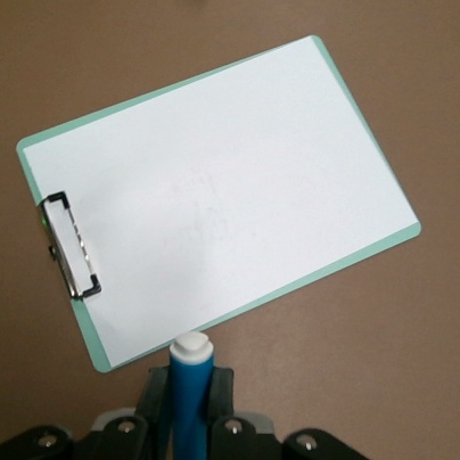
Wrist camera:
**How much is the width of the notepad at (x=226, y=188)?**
It measures about 300 mm.

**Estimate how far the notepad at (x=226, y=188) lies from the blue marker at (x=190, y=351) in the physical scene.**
262 mm

